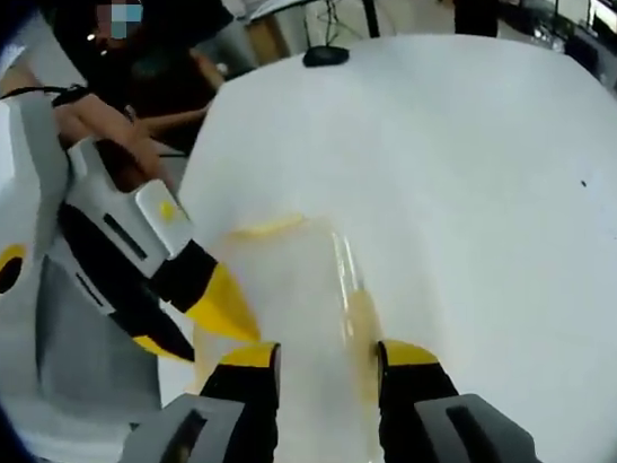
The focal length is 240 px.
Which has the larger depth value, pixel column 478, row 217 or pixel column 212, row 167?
Pixel column 212, row 167.

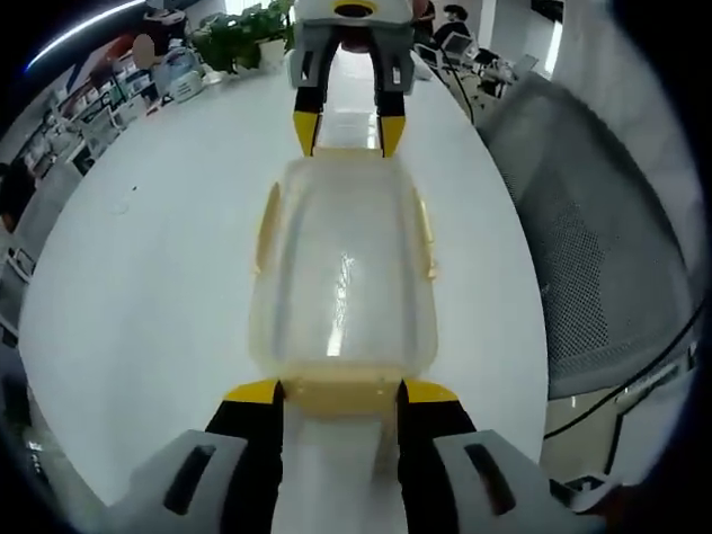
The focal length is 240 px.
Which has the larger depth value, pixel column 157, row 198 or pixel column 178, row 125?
Pixel column 178, row 125.

